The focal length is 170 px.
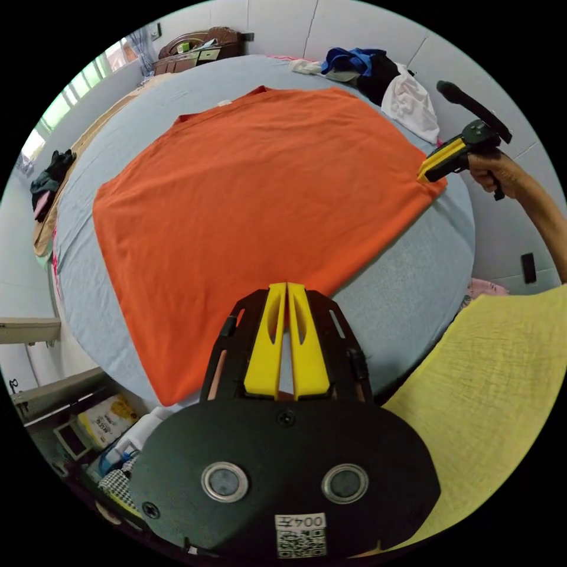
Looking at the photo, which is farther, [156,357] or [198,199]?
[198,199]

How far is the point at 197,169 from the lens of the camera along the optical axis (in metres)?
0.224

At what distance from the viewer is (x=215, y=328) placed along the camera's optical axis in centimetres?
20.4

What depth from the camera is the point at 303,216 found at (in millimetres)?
236

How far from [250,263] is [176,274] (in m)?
0.108

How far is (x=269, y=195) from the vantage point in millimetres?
233

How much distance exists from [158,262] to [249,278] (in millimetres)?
143

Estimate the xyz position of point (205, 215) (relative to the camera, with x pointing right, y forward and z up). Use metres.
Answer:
(-0.122, 0.219, 0.111)

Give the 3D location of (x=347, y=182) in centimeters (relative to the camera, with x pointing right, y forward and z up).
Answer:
(10.8, 25.2, 19.0)

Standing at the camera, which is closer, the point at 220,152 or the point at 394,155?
the point at 220,152

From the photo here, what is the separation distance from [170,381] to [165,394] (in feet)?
0.079

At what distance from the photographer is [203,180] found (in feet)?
0.733

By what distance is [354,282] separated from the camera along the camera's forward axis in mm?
240

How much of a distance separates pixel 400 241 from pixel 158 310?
0.414 meters

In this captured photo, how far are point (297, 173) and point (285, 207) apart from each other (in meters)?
0.075

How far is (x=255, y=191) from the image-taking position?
0.231 metres

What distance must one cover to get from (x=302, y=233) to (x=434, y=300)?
299mm

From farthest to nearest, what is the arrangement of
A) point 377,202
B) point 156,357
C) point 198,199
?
point 377,202 → point 198,199 → point 156,357

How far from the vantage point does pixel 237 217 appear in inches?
8.81

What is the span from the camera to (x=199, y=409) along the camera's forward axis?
0.046 metres

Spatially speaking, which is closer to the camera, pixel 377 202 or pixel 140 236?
pixel 140 236

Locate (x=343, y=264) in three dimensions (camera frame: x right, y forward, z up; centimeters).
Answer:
(8.2, 23.3, 3.6)

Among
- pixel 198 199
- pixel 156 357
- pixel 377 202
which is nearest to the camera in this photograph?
pixel 156 357
